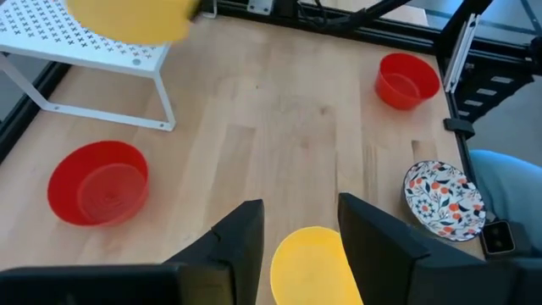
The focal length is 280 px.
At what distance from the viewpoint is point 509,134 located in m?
1.665

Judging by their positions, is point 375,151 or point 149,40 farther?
point 375,151

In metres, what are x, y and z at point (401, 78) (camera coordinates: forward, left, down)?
(0.567, -0.267, -0.160)

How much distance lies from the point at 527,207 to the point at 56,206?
0.639 metres

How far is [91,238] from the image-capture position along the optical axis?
0.354 m

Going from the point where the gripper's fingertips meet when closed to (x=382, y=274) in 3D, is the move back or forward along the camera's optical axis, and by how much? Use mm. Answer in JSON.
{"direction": "back", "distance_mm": 38}

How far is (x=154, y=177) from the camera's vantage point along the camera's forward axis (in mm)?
405

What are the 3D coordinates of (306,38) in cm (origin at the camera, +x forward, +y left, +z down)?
(60.4, -7.3, -25.8)

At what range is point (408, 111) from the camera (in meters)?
0.532

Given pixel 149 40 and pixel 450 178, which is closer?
pixel 149 40

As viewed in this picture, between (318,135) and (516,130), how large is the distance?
6.174 ft

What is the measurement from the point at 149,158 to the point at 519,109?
7.506ft

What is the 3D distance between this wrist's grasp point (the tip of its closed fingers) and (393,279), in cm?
4.9

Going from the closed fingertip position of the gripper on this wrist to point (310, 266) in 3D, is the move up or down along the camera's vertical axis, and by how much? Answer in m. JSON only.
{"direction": "down", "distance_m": 0.129}

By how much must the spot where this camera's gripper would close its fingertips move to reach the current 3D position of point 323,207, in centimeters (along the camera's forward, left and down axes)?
(30.4, -6.5, 6.0)

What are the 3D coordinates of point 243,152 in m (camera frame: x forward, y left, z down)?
(0.444, 0.048, -0.005)

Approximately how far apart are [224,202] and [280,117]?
18.3cm

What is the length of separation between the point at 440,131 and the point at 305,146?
27.1cm

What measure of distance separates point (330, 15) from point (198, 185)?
0.491 meters

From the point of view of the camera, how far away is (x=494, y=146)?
1.598m

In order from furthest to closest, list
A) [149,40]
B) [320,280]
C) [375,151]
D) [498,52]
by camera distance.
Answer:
[498,52] > [375,151] > [320,280] > [149,40]

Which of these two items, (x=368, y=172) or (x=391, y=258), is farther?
(x=368, y=172)

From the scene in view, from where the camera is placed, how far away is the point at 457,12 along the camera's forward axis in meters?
0.555

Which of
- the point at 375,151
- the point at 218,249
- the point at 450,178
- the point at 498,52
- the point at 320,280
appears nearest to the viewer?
the point at 218,249

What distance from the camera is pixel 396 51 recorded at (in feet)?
2.039

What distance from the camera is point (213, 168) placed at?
425 millimetres

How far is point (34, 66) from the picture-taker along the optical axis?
44.9 centimetres
